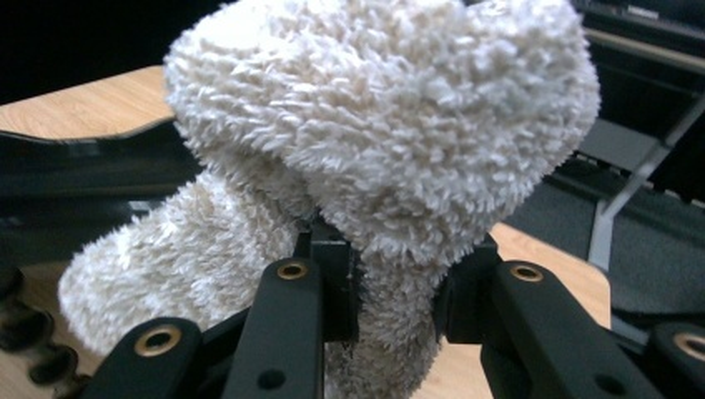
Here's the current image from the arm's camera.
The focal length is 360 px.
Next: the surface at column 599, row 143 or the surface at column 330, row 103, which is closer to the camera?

The surface at column 330, row 103

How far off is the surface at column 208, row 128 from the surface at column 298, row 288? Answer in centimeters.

About 4.1 cm

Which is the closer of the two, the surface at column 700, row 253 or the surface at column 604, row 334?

The surface at column 604, row 334

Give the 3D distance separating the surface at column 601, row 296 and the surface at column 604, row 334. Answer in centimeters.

About 44.6 cm

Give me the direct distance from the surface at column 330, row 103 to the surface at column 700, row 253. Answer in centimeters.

About 205.0 cm

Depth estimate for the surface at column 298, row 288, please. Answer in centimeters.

About 6.9 cm

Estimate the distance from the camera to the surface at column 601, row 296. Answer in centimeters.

About 41.4 cm

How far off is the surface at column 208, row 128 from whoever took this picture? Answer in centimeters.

About 8.1 cm

